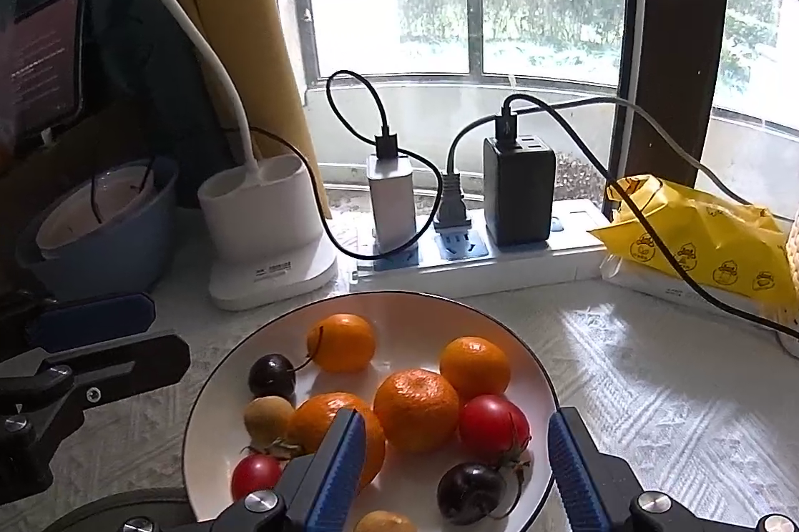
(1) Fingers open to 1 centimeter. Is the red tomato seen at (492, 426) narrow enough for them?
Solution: nope
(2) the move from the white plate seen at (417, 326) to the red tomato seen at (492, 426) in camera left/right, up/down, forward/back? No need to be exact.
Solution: 4 centimeters to the right, then 4 centimeters down, then 7 centimeters back
